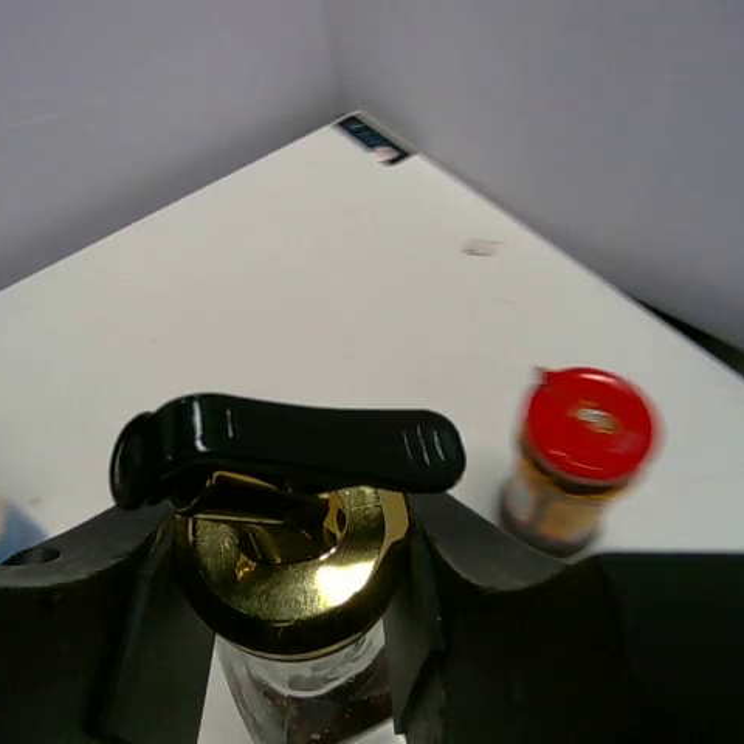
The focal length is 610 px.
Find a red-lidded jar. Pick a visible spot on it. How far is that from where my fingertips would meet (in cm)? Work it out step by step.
Where the fingertips would meet: at (305, 449), depth ≈ 14.9 cm
Red-lidded jar: at (589, 425), depth ≈ 30.0 cm
Ahead = object depth - fingertip depth = 30.0 - 14.9 = 15.1 cm
Right of the fingertips ≈ 13.5 cm
Down from the fingertips ≈ 0.5 cm
Distance = √(ahead² + right² + down²) = √(15.1² + 13.5² + 0.5²) = 20.3 cm
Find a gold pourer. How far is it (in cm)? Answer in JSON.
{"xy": [287, 496], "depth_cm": 8.3}
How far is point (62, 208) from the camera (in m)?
0.623
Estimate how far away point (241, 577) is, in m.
0.091
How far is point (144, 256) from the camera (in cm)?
61.1
